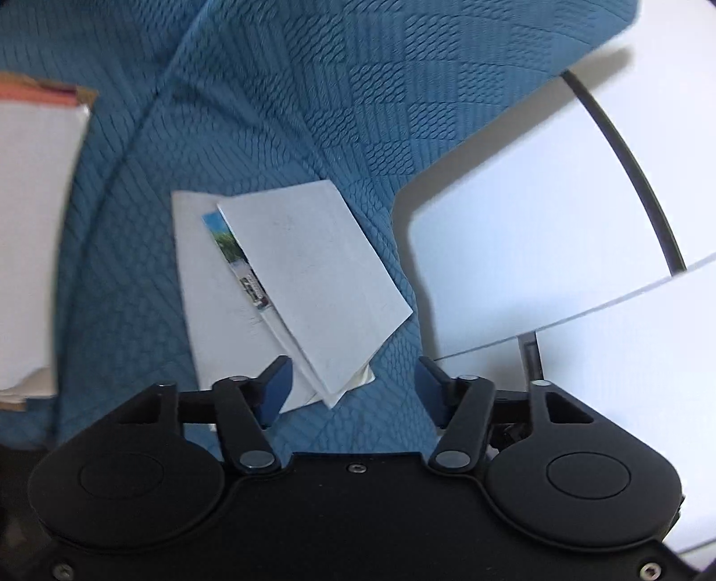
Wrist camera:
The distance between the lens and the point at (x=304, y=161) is 353 mm.
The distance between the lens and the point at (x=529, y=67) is 299 mm.
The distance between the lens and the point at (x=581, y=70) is 345 mm.
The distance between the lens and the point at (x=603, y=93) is 323 mm.
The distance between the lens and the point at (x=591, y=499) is 39 mm.
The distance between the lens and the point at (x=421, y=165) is 429 mm.
